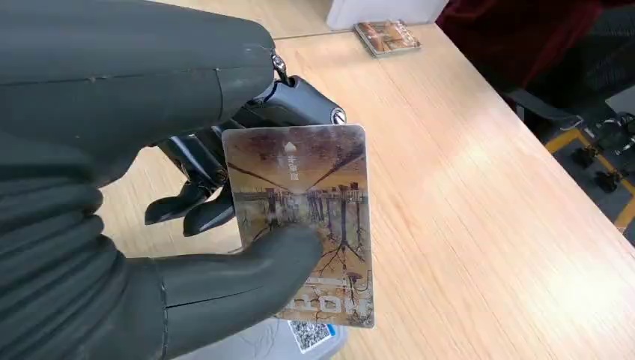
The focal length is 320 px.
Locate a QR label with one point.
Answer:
(310, 337)

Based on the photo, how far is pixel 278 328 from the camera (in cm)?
19.4

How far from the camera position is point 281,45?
0.343 meters

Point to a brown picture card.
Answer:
[304,218]
